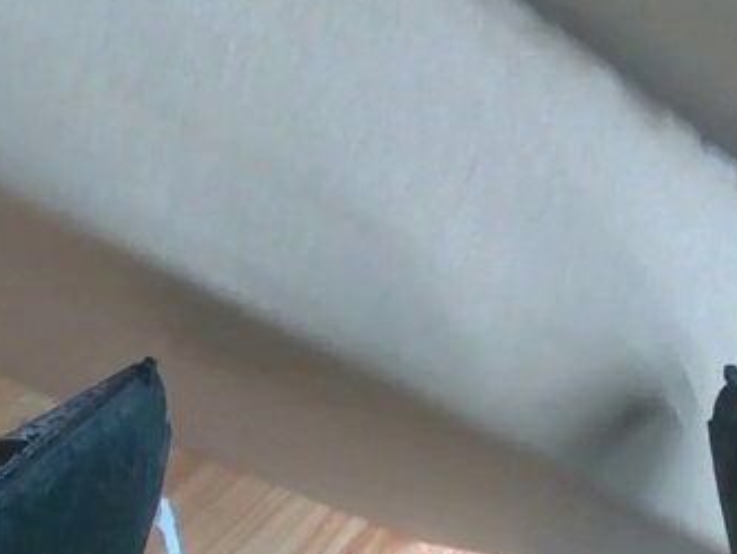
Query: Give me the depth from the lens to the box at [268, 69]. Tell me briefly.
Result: Somewhere near 125 mm.
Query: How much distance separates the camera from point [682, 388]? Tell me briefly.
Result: The depth is 153 mm.
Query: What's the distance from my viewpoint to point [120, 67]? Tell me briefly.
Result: The camera is 118 mm from point [120, 67].
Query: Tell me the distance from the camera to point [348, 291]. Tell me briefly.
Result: Its depth is about 129 mm.
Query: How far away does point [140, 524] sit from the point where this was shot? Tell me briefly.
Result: Around 141 mm.
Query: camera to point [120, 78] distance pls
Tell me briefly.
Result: Point [120, 78] sits about 118 mm away.
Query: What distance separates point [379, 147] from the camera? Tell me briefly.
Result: Roughly 131 mm.
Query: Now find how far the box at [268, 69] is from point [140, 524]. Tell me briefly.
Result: About 68 mm apart.
